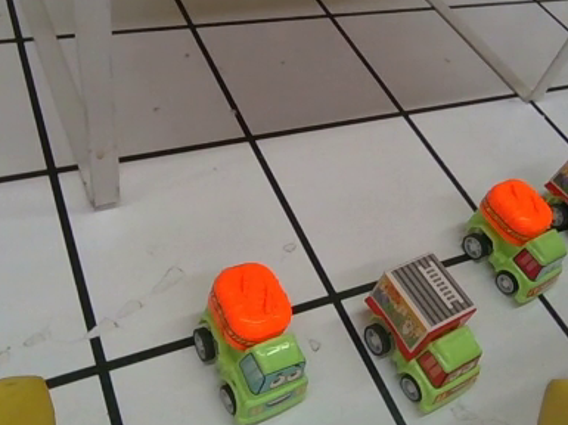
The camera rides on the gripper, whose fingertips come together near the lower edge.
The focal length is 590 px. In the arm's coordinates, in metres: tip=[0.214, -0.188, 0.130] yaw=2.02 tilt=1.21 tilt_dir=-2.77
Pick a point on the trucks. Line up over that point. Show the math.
Trucks: at (254, 346)
Where the gripper would land: below the image
Error right in the image: about 0.008 m
Error up in the image: about 0.060 m
Image right, in the arm's axes = (cos(yaw), sin(yaw)) = (cos(2.02), sin(2.02)) = (-0.434, 0.901)
Image up, in the arm's axes = (-sin(yaw), cos(yaw)) = (-0.901, -0.434)
Move = error right * image right + error up * image up = 0.008 * (-0.434, 0.901) + 0.060 * (-0.901, -0.434) = (-0.058, -0.019) m
Goal = tip + move = (0.214, -0.188) + (-0.058, -0.019) = (0.156, -0.207) m
Distance to move = sqrt((-0.058)^2 + (-0.019)^2) = 0.061 m
Already lined up (within 0.02 m)? 0.061 >= 0.02, so no
